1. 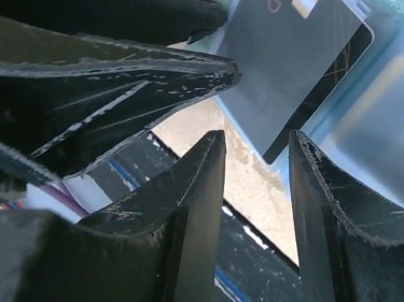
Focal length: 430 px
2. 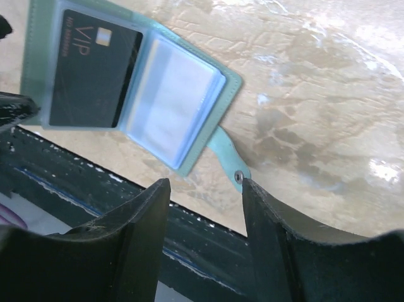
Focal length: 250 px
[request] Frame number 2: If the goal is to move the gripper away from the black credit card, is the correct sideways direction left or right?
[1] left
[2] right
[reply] [2] right
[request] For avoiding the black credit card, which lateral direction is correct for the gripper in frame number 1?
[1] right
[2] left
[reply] [2] left
